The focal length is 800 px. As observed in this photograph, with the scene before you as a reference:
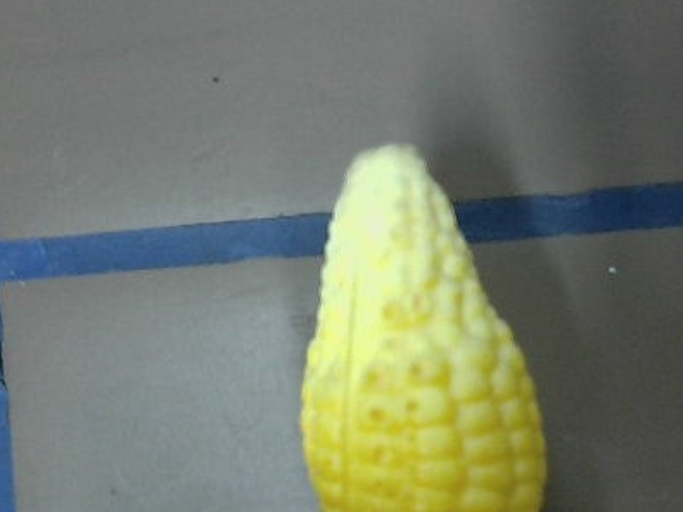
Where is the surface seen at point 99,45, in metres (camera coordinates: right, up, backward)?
(-0.064, 0.056, -0.213)

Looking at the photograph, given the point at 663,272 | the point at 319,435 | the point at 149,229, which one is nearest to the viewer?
the point at 319,435

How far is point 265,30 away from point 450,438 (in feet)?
0.405

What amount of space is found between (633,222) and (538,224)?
0.074 feet

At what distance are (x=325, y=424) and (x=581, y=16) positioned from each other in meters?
0.122

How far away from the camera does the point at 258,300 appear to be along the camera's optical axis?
20.7 centimetres

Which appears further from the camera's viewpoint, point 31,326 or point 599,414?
point 31,326

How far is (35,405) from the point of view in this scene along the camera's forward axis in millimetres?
216

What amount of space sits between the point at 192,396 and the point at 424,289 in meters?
0.096

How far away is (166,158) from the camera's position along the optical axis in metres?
0.210

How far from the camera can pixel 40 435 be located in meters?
0.216

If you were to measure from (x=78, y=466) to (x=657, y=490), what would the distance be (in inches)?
5.75

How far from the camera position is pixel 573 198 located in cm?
19.4

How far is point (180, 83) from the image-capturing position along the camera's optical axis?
21.0cm

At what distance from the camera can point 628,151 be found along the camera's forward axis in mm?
192

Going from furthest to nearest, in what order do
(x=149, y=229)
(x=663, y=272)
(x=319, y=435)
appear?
(x=149, y=229), (x=663, y=272), (x=319, y=435)

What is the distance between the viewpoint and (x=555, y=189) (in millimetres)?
195

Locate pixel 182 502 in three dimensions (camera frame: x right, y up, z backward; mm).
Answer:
(-41, -63, -210)

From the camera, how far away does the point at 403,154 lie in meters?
0.151

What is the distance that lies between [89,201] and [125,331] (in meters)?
0.036

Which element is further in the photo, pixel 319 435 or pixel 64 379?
pixel 64 379

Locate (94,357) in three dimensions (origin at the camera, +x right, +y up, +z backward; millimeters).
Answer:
(-65, -27, -213)

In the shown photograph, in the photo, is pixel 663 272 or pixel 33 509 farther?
pixel 33 509
